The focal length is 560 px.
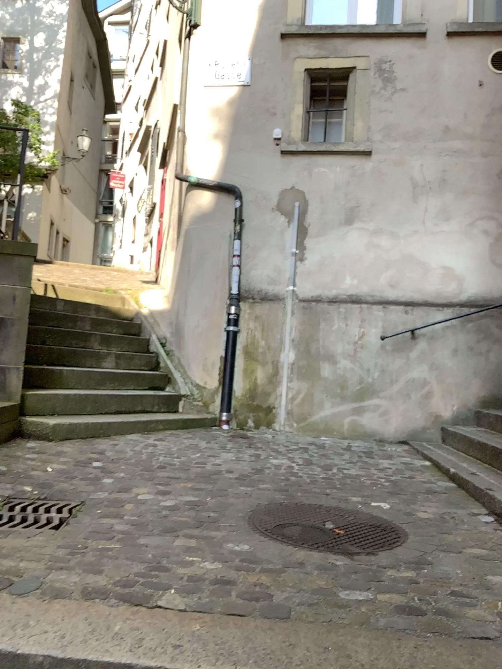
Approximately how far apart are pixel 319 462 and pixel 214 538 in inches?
68.3

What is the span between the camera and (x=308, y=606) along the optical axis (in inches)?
67.0

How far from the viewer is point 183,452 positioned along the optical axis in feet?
13.1

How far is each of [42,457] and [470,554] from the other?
254 centimetres

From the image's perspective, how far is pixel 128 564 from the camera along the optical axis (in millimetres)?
1922

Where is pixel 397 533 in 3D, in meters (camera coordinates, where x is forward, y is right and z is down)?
(2.43, 0.63, 0.88)

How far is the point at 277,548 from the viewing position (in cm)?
216

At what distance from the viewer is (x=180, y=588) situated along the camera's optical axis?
5.79 feet

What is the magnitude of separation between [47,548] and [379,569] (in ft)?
3.96

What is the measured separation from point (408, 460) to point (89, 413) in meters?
2.46

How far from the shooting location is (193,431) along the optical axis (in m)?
4.87

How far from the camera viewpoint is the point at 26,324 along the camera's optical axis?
432cm

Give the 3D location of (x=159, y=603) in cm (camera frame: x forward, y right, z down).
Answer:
(165, -27, 80)

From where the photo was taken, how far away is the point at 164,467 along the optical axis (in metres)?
3.46

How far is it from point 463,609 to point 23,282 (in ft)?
11.9

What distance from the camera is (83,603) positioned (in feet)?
5.35

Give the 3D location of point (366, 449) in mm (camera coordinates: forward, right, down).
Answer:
(4418, 903, 927)
